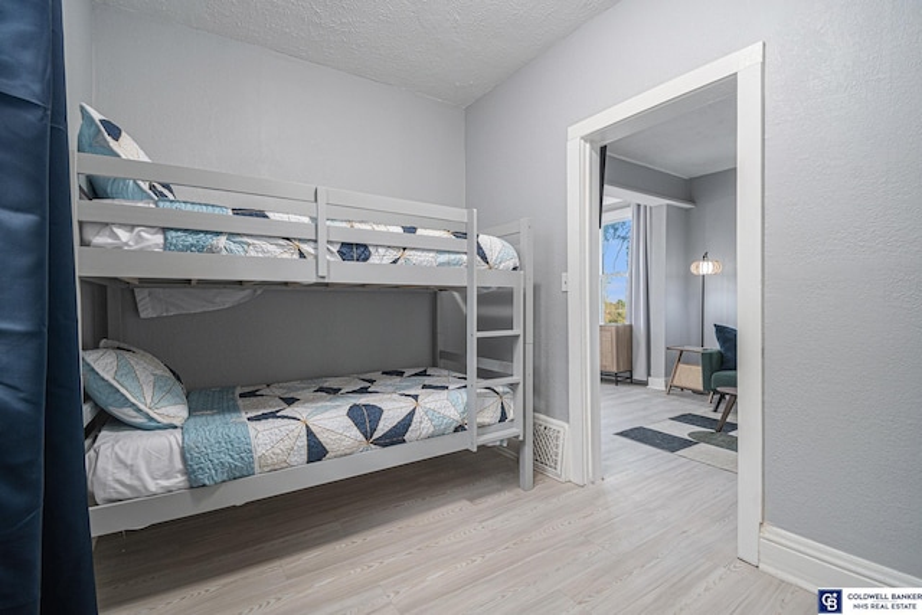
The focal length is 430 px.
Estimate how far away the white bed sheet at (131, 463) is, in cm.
138.7
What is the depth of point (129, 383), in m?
1.468
